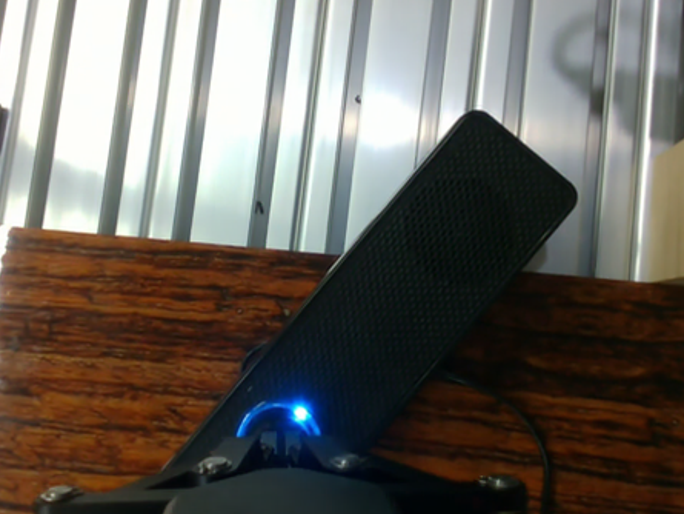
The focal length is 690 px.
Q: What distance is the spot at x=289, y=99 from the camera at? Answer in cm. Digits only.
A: 35.7
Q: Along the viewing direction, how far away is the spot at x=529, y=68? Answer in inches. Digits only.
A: 13.9
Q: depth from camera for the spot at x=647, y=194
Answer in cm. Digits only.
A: 34.4
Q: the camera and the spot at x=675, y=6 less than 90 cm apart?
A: yes
